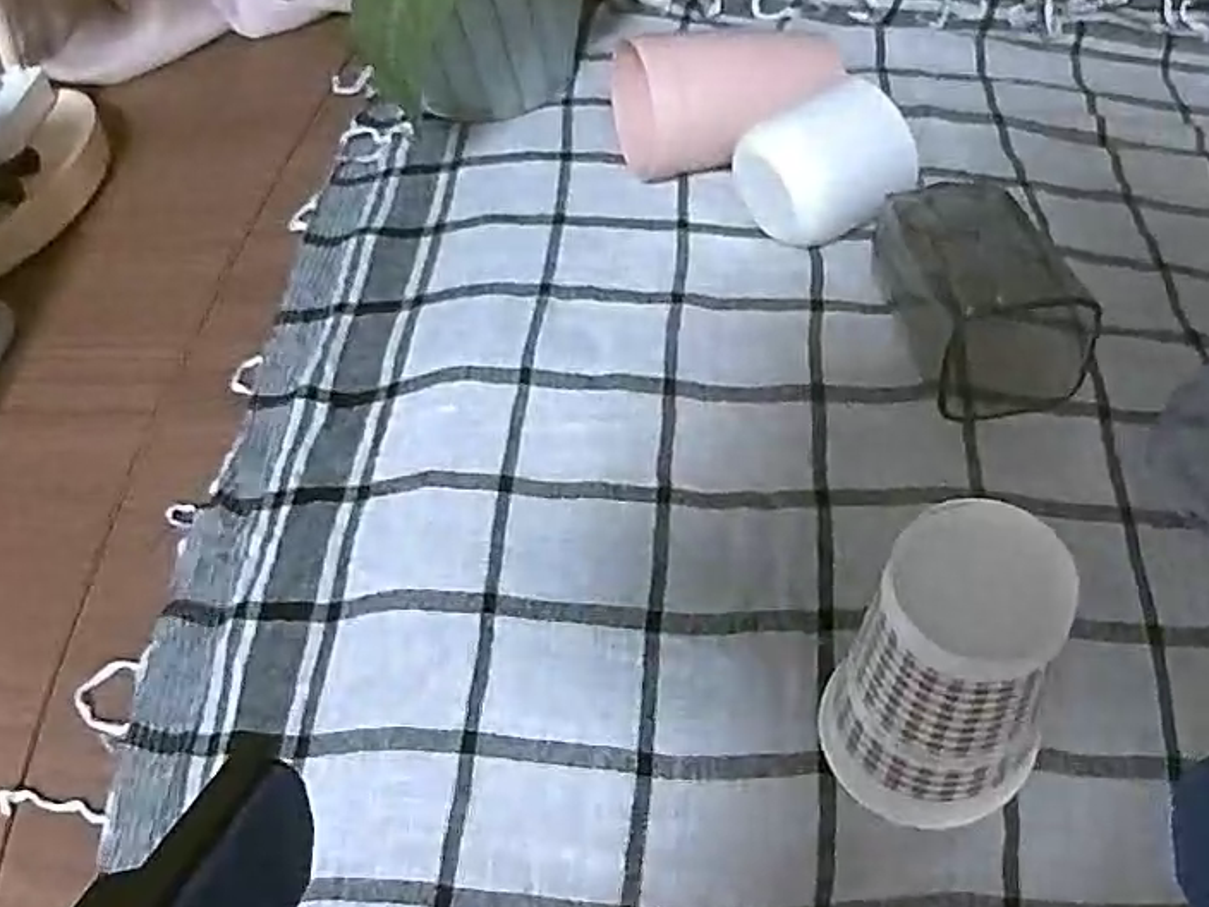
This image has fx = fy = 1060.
Question: Would shifting the pale pink cylindrical cup near [682, 97] to the right, in the camera's view, reduce its clearance from the patterned paper cup near [929, 708]?
Answer: Yes

Question: Stretching a string straight from the camera to each, which of the patterned paper cup near [929, 708] or the white cylindrical cup near [816, 165] needs less string?
Answer: The patterned paper cup

Question: Tracing a straight line with your finger from the patterned paper cup near [929, 708] toward the pale pink cylindrical cup near [682, 97], do you move right or left?
Answer: Left

Question: If your eyes travel down the frame, which of the patterned paper cup near [929, 708] or the pale pink cylindrical cup near [682, 97] is the final one they meet?
Answer: The patterned paper cup

Question: Does the white cylindrical cup near [816, 165] appear somewhere other than right of the photo's centre?
Answer: No

Question: If the white cylindrical cup near [816, 165] were knocked straight sideways toward the farther of the photo's left and right edges, which edge would it head for, left or right?
Answer: Left

